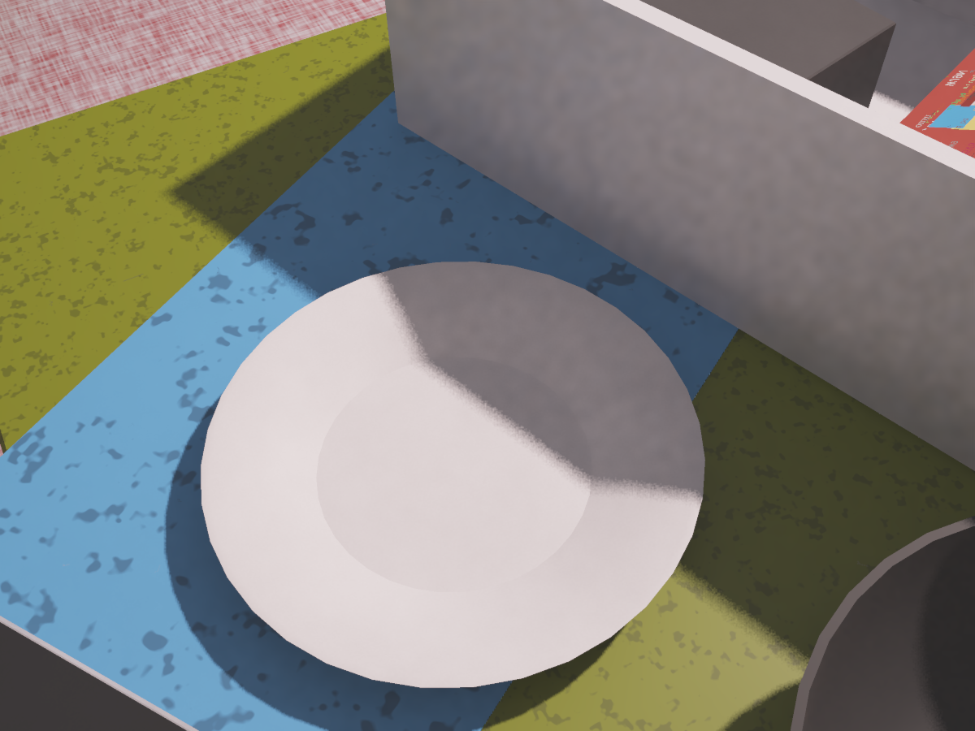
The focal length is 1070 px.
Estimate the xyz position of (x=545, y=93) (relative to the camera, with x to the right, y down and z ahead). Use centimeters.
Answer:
(2.4, -11.1, 43.8)

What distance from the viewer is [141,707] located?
0.34 metres

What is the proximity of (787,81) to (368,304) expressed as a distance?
0.18 metres

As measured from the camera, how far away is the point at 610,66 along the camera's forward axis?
1.319 feet

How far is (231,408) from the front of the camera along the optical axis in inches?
15.87

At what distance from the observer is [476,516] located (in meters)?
0.39

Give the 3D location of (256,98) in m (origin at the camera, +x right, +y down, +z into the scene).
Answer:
(-0.118, -0.136, 0.545)

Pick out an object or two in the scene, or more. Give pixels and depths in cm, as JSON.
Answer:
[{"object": "plate", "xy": [452, 474], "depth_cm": 39.9}]

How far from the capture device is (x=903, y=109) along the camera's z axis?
1.717 feet

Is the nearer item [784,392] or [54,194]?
[784,392]

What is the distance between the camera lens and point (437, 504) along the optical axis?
0.39 meters

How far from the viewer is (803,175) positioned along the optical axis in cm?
37.0

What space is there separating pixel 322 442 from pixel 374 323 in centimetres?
5.5

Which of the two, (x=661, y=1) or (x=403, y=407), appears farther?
(x=661, y=1)

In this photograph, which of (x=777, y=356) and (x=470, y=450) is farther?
(x=777, y=356)

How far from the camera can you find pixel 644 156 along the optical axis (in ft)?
1.38

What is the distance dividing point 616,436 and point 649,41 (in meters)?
0.14

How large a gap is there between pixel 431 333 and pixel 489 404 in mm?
41
